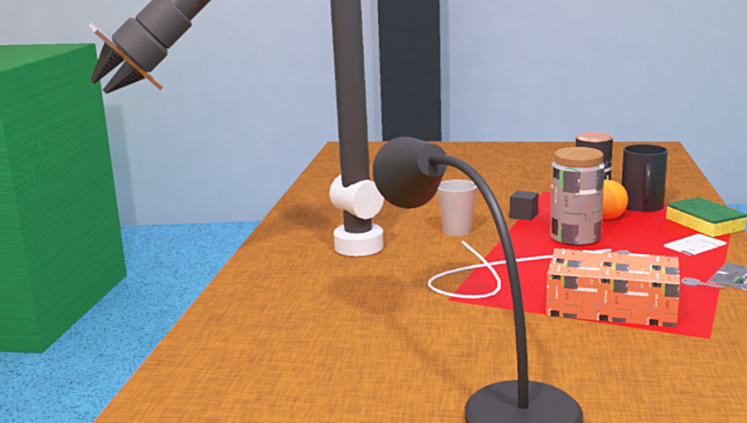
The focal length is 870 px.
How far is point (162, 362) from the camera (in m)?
1.080
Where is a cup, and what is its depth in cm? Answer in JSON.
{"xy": [456, 206], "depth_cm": 144.8}
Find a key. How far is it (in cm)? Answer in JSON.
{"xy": [698, 283], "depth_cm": 123.8}
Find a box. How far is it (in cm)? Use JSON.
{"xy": [613, 287], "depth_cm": 112.3}
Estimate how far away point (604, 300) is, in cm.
113.2
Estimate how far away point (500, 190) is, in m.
1.706
